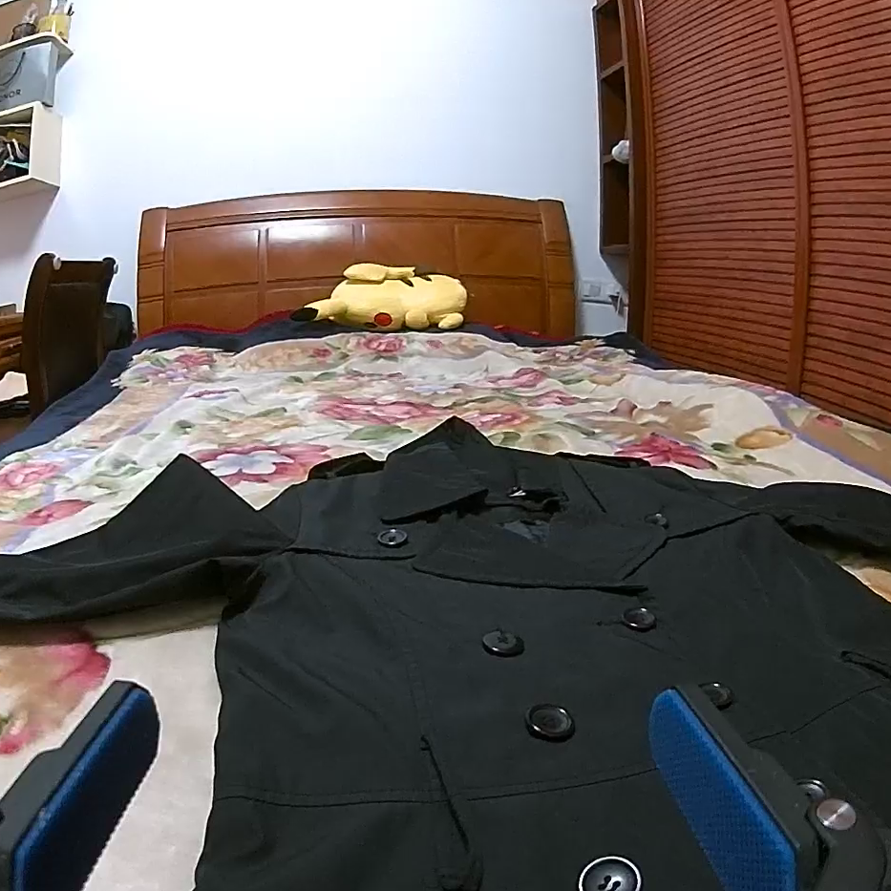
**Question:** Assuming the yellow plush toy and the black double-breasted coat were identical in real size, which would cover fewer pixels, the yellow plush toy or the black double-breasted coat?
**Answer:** the yellow plush toy

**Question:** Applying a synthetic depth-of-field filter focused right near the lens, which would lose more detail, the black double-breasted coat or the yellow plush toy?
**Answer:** the yellow plush toy

